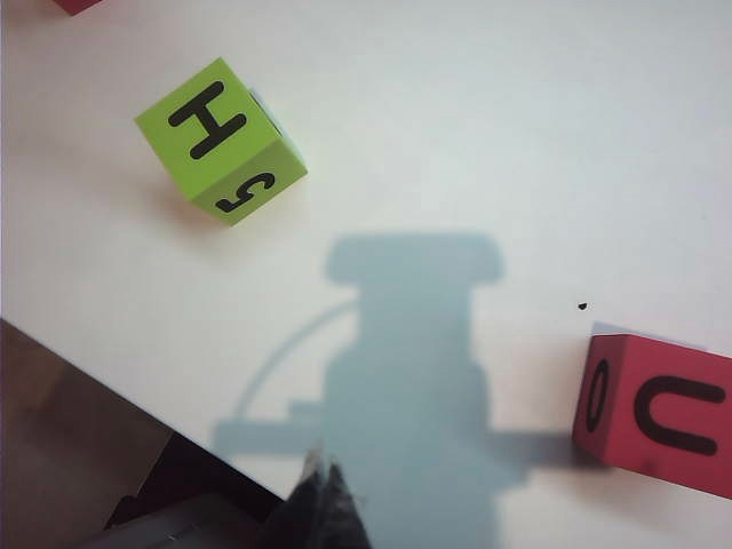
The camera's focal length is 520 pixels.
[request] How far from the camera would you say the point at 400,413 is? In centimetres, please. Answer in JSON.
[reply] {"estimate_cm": 25.7}
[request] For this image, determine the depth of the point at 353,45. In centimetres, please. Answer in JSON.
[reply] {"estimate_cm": 28.8}
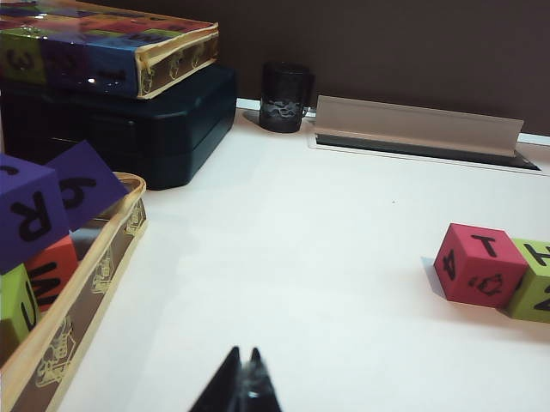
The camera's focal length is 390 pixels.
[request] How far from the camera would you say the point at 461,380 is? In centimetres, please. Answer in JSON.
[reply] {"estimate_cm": 27.2}
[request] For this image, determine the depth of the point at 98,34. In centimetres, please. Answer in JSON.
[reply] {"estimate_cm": 45.3}
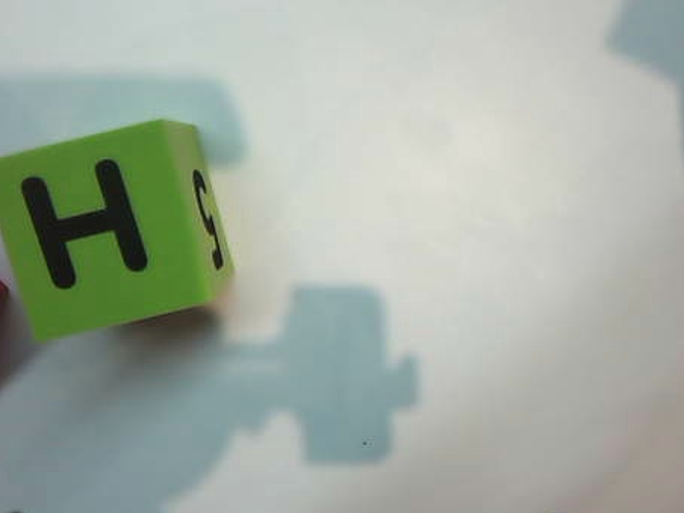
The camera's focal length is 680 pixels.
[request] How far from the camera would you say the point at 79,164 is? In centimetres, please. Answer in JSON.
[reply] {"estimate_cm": 18.4}
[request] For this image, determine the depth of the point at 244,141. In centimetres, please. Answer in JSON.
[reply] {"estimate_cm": 23.3}
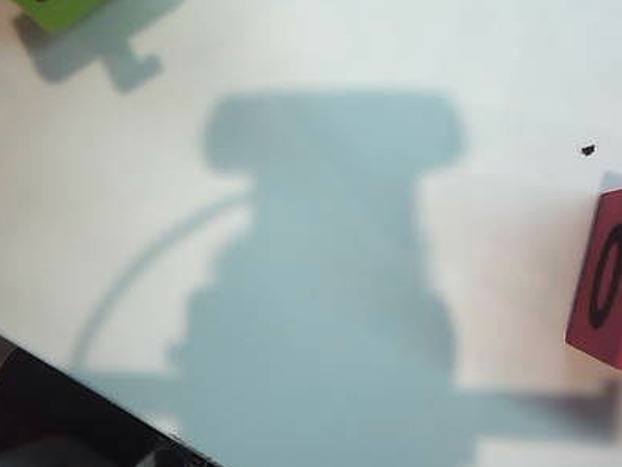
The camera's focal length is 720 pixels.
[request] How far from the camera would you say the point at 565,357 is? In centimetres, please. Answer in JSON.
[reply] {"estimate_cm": 24.1}
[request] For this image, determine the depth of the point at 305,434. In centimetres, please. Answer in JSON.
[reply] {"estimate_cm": 24.7}
